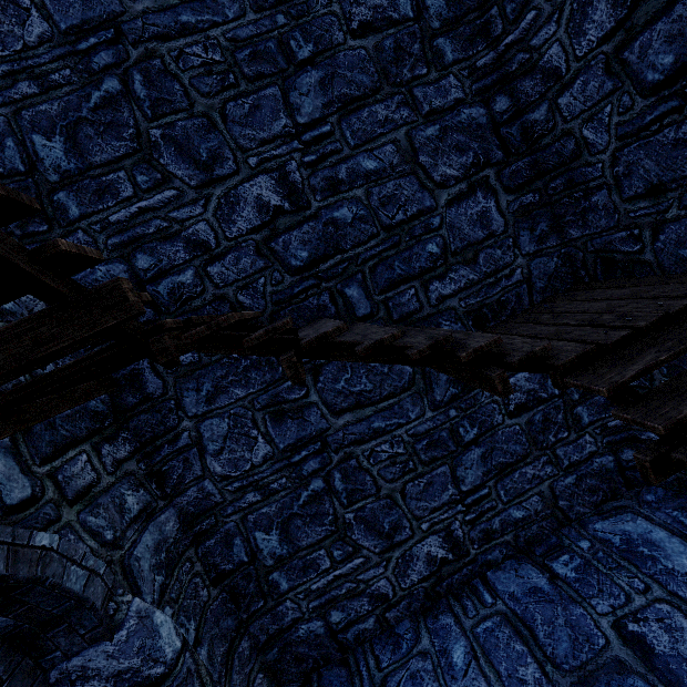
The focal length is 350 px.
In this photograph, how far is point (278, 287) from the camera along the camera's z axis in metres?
4.24

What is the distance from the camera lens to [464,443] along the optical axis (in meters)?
4.76

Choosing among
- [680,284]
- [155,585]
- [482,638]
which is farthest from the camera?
[482,638]

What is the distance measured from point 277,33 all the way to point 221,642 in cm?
687

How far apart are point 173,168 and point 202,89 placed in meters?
0.93

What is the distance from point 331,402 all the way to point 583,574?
379cm

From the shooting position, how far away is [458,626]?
449 centimetres

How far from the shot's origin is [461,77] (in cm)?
431

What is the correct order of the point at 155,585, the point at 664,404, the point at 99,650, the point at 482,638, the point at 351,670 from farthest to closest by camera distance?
1. the point at 351,670
2. the point at 482,638
3. the point at 155,585
4. the point at 99,650
5. the point at 664,404

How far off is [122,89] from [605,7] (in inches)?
187

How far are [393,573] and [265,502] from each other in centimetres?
203

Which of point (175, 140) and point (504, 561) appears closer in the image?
point (175, 140)

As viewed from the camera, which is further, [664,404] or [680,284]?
[680,284]

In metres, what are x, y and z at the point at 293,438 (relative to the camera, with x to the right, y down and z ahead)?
(-0.63, 1.18, 4.43)

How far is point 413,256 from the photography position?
14.5ft

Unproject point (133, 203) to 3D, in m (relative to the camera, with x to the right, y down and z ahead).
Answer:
(-2.32, -1.55, 3.94)

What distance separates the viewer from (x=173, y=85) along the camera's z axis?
12.8 ft

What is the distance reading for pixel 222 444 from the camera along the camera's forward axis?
4319mm

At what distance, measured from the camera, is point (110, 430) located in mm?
3837

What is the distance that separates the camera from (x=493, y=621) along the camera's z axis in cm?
436

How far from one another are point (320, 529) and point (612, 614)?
11.1 feet

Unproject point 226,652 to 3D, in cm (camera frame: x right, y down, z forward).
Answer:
(-132, 348, 403)

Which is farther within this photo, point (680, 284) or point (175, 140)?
point (175, 140)
